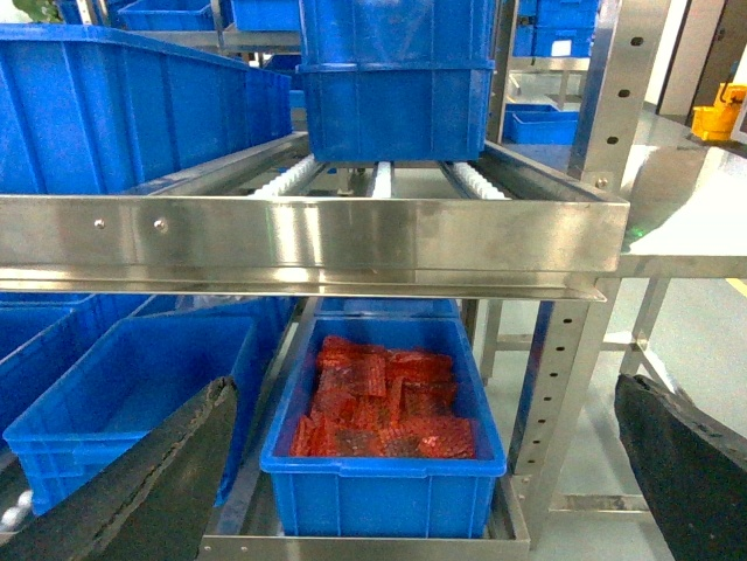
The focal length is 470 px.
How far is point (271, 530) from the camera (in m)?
0.77
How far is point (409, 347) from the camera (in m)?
1.13
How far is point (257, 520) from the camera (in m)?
0.78
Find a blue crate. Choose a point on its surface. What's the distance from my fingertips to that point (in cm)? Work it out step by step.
Where the fingertips would meet: pixel (422, 394), depth ≈ 10.1 cm
Blue crate: pixel (392, 497), depth ≈ 69.8 cm
Ahead = object depth - fingertip depth = 69.8 - 10.1 = 59.7 cm
Right of the fingertips ≈ 0.9 cm
Down from the fingertips ≈ 28.9 cm
Total distance = sqrt(ahead^2 + right^2 + down^2) = sqrt(59.7^2 + 0.9^2 + 28.9^2) = 66.3 cm
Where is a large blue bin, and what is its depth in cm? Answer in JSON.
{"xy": [42, 341], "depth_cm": 103.6}
